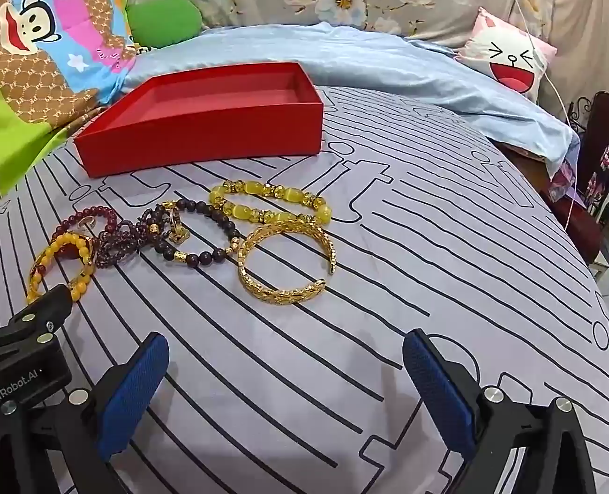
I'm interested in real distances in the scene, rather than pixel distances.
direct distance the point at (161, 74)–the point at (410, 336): 25.5 inches
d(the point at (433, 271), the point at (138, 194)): 9.3 inches
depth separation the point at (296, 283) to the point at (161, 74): 12.5 inches
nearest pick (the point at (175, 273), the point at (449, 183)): the point at (175, 273)
